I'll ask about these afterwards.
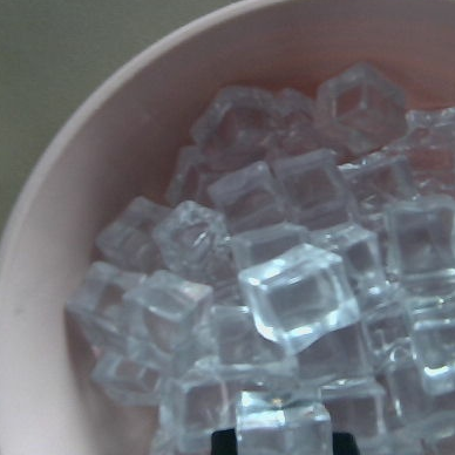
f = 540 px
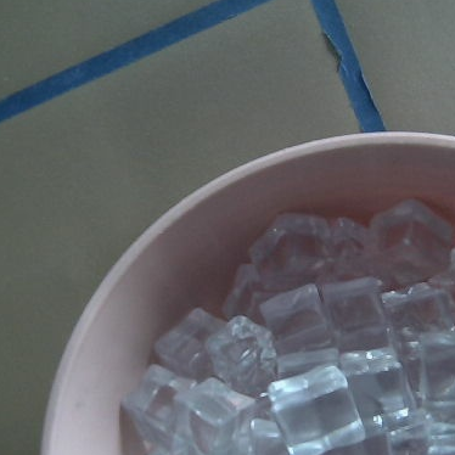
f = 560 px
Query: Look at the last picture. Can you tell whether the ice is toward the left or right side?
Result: right
